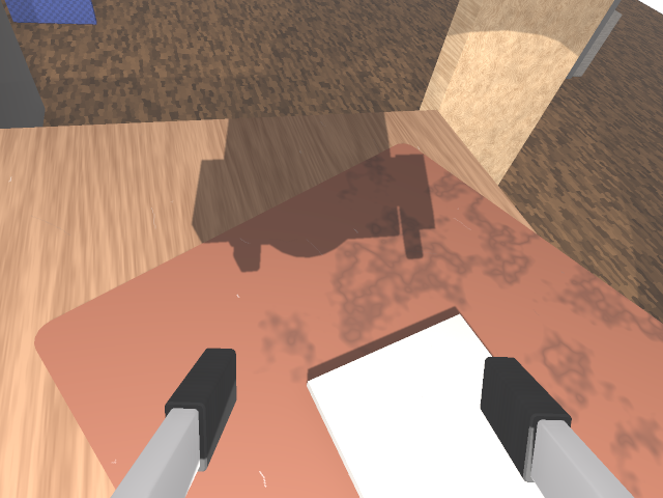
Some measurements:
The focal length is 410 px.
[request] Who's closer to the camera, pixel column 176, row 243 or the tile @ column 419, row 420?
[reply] the tile @ column 419, row 420
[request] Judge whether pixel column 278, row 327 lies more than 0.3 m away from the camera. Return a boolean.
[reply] false
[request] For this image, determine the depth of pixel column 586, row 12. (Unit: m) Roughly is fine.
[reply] 1.20 m
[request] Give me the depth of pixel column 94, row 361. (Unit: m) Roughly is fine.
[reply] 0.20 m
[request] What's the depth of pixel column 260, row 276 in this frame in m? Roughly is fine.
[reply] 0.25 m
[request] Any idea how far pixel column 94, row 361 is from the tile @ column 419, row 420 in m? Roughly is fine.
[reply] 0.16 m
